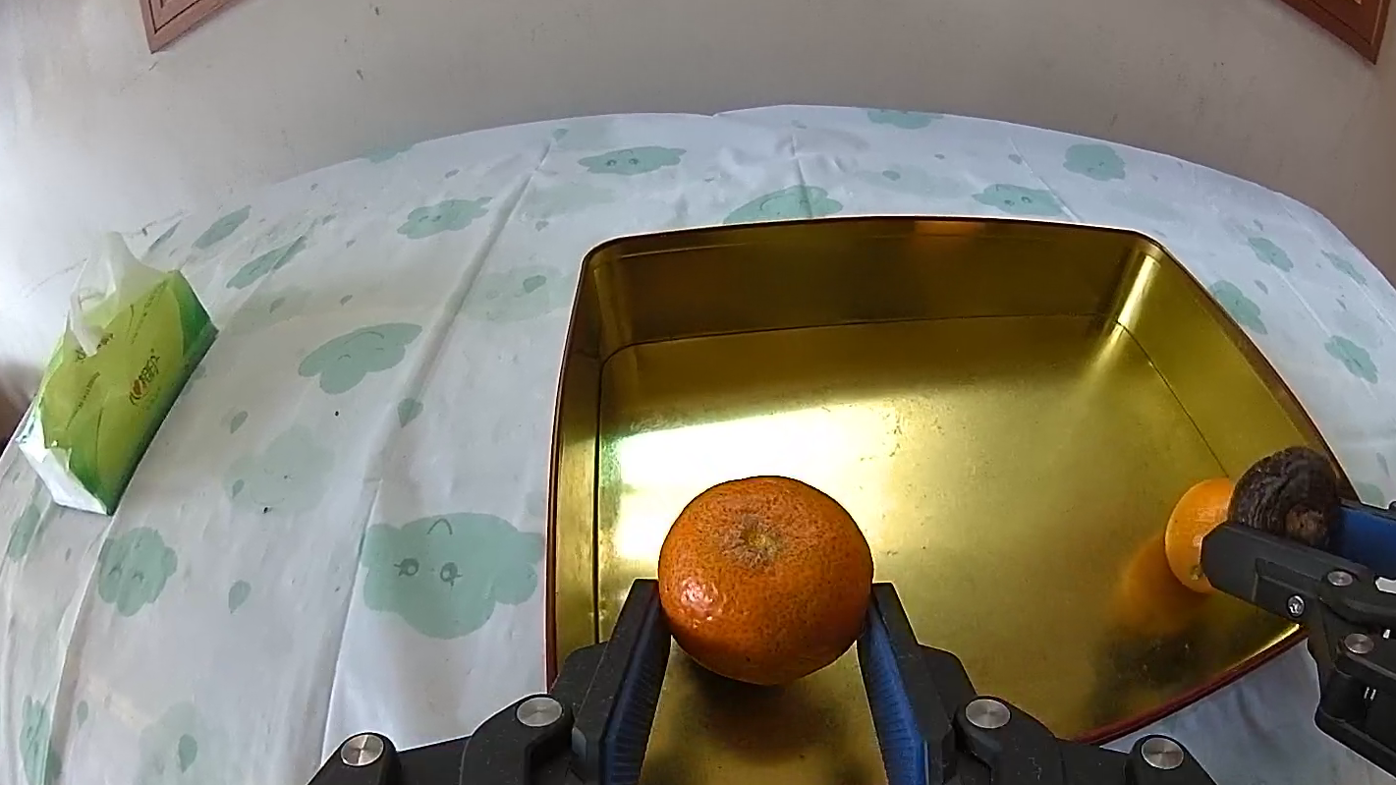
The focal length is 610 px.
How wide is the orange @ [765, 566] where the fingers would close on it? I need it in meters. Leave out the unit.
0.039
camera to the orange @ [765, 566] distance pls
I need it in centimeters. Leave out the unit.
10.2
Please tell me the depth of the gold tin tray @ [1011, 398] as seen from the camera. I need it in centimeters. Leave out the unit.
21.6
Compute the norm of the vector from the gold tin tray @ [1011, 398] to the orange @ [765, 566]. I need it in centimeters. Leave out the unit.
15.2
